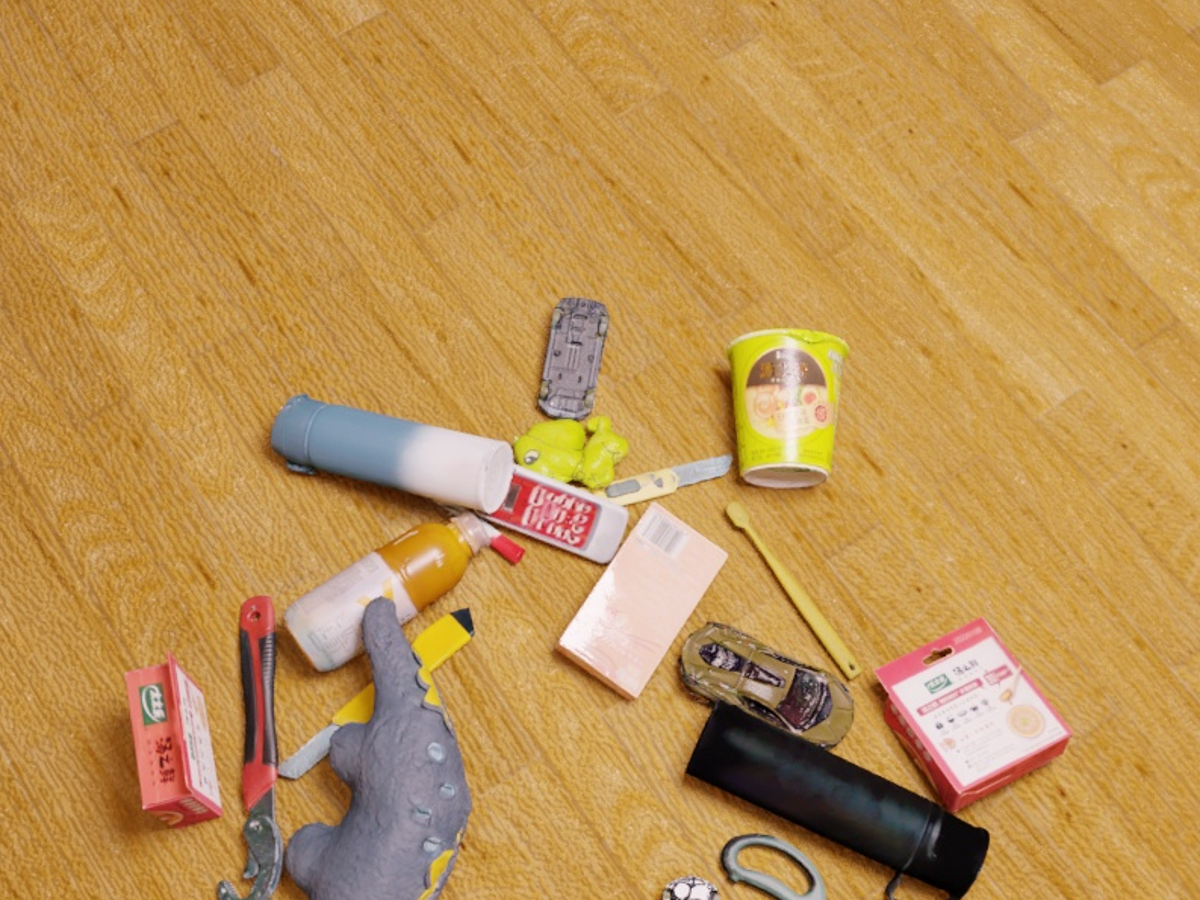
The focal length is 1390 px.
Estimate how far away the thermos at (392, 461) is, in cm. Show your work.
Edges: (272, 425), (511, 482)
Physical size parallel to the image plane: about 21.8 cm
Size in pixels = sqrt((511 - 272)^2 + (482 - 425)^2) = 246 px
Distance = focal length * physical size / size in pixels = 1390 * 21.8 / 246 = 123.2 cm
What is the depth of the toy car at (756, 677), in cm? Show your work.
Edges: (681, 648), (853, 721)
Physical size parallel to the image plane: about 16.0 cm
Size in pixels = sqrt((853 - 681)^2 + (721 - 648)^2) = 187 px
Distance = focal length * physical size / size in pixels = 1390 * 16.0 / 187 = 118.9 cm
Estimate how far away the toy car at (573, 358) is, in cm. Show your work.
Edges: (584, 297), (562, 418)
Physical size parallel to the image plane: about 11.6 cm
Size in pixels = sqrt((584 - 562)^2 + (418 - 297)^2) = 123 px
Distance = focal length * physical size / size in pixels = 1390 * 11.6 / 123 = 131.1 cm
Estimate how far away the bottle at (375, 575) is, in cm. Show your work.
Edges: (298, 647), (486, 522)
Physical size parallel to the image plane: about 19.5 cm
Size in pixels = sqrt((486 - 298)^2 + (647 - 522)^2) = 226 px
Distance = focal length * physical size / size in pixels = 1390 * 19.5 / 226 = 119.9 cm
